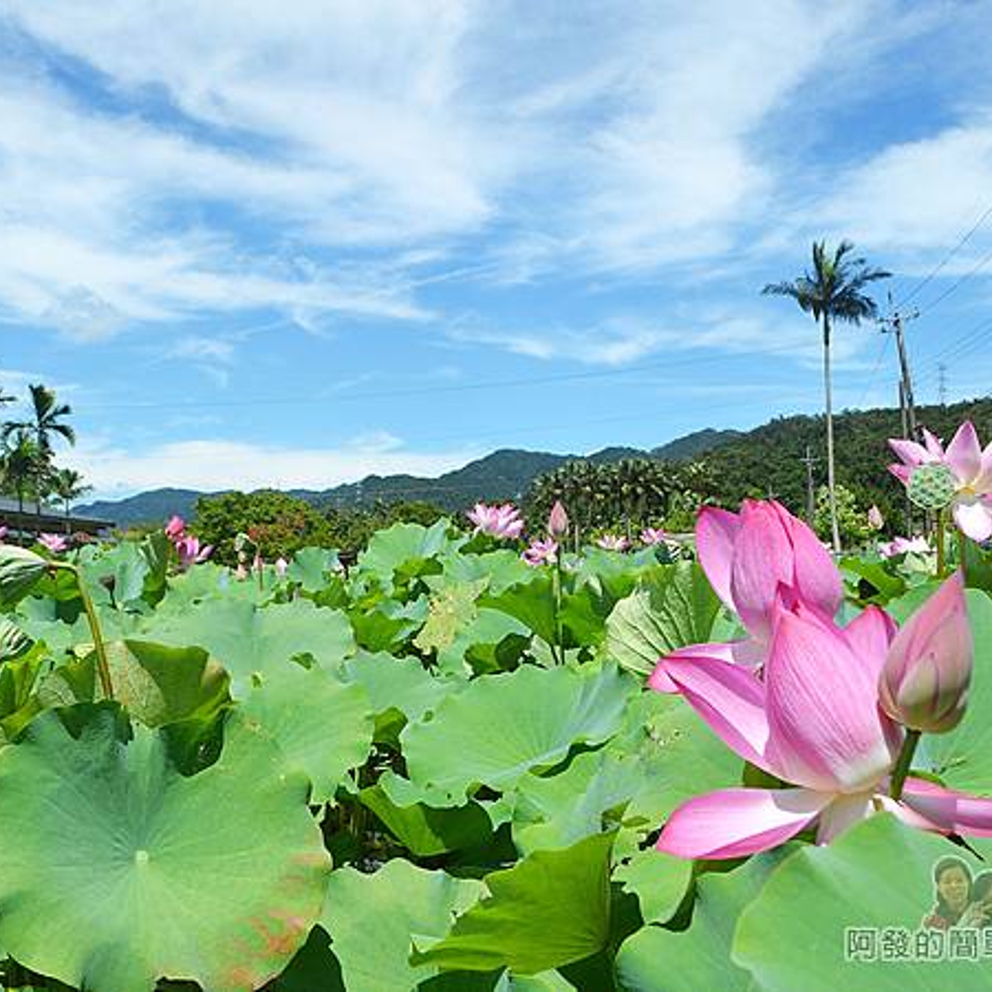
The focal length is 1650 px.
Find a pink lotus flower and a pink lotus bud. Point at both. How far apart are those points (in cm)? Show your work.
Pink lotus flower: pixel (816, 744), depth ≈ 106.2 cm
Pink lotus bud: pixel (931, 664), depth ≈ 102.9 cm
Gap across the image ≈ 8.4 cm
Depth gap = 106.2 - 102.9 = 3.3 cm
Straight-line distance = √(gap across the image² + depth gap²) = √(8.4² + 3.3²) = 9.0 cm
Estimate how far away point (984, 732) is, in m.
1.339
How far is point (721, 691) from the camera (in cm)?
110.3
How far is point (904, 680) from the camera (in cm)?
103.9
